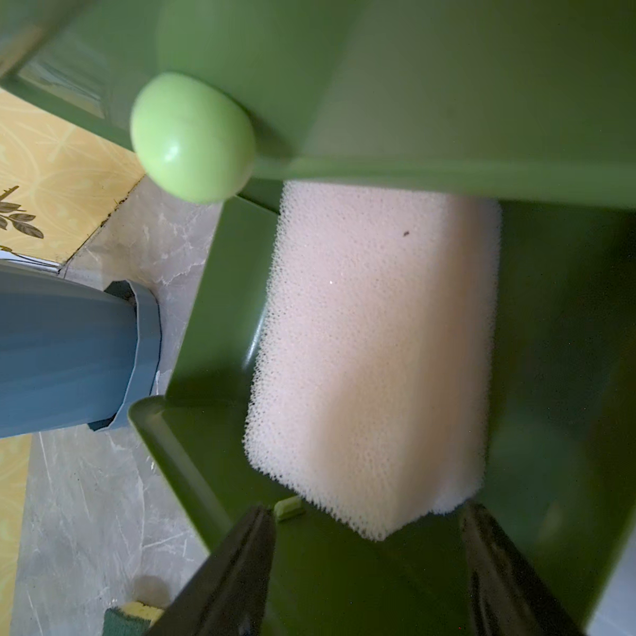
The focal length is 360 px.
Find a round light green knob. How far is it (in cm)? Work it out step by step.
Pixel: (194, 140)
Edges: (166, 190), (216, 90)
Span in pixels = sqrt((216 - 166)**2 + (190 - 90)**2) = 112 px
Actual span ~ 2.0 cm
Depth = focal length * actual span / span in pixels = 360 * 2.0 / 112 = 6.4 cm
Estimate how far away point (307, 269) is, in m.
0.122
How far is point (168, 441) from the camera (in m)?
0.164
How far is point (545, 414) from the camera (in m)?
0.130
